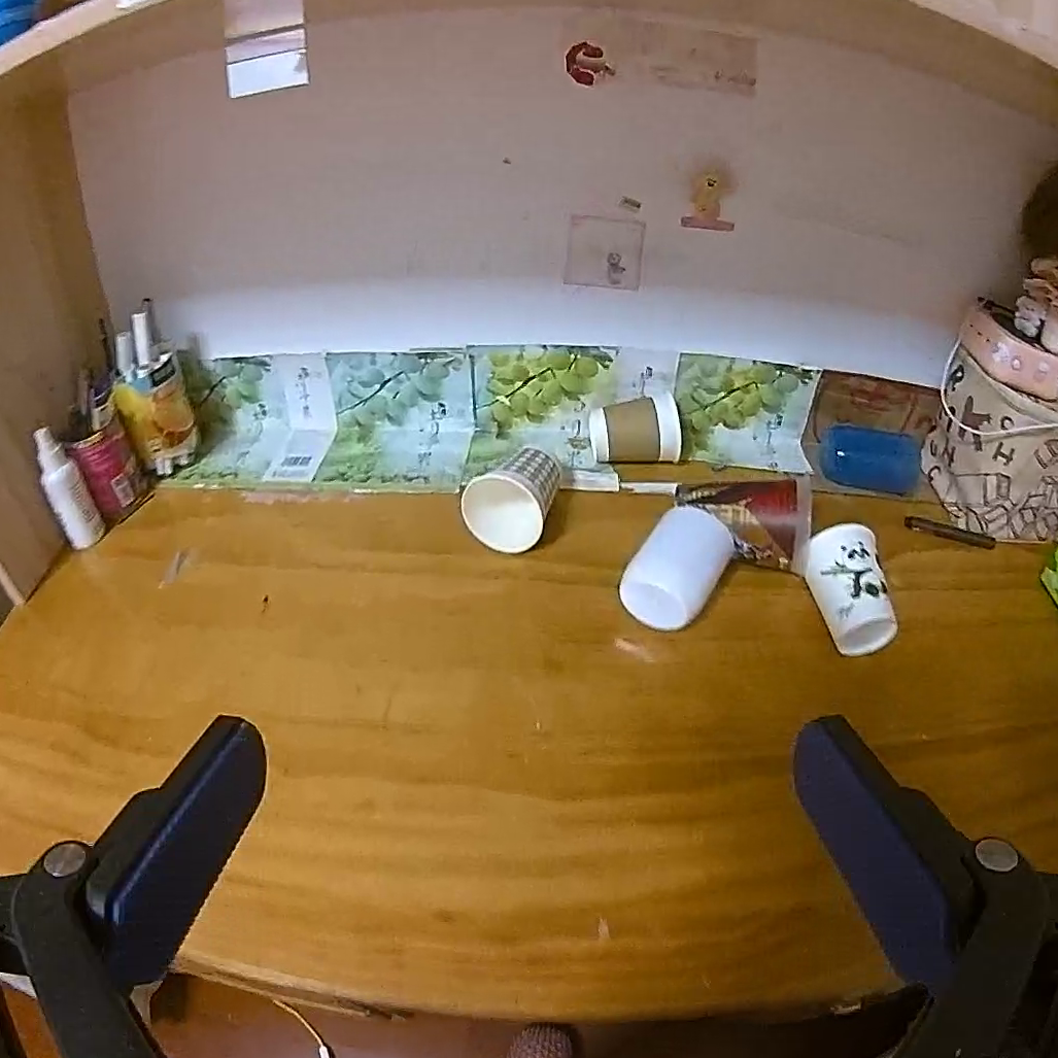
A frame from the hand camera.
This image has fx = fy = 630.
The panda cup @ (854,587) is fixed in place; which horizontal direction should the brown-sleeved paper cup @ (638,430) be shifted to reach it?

Right

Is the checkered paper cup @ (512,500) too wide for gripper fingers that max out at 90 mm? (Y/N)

N

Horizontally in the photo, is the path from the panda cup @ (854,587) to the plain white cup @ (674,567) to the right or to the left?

Left

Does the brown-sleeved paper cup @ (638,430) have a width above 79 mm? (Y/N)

N

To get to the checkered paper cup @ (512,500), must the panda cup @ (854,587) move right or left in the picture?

Left

